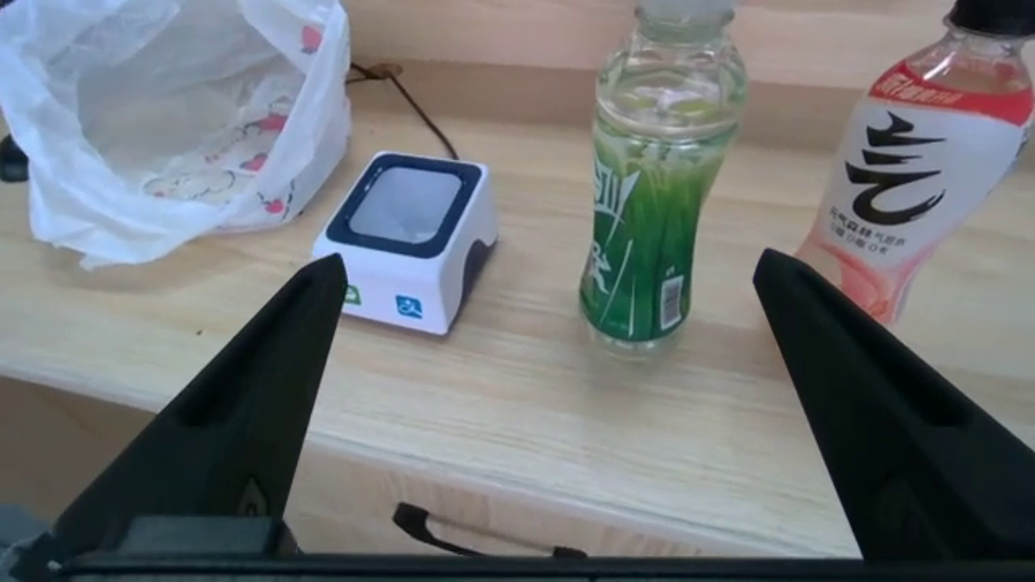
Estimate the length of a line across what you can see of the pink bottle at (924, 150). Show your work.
Physical size ≈ 6.7 cm
Edge pixels: (858, 101), (985, 196)
Apparent size = √((985 - 858)² + (196 - 101)²) = 159 px
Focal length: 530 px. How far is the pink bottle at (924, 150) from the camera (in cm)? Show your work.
Distance from the camera = focal length · physical size / apparent size = 530 · 6.7 / 159 = 22.3 cm
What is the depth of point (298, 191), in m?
0.474
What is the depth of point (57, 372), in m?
0.392
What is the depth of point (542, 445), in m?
0.334
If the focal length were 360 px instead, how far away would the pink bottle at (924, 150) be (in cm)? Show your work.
Distance from the camera = focal length · physical size / apparent size = 360 · 6.7 / 159 = 15.2 cm
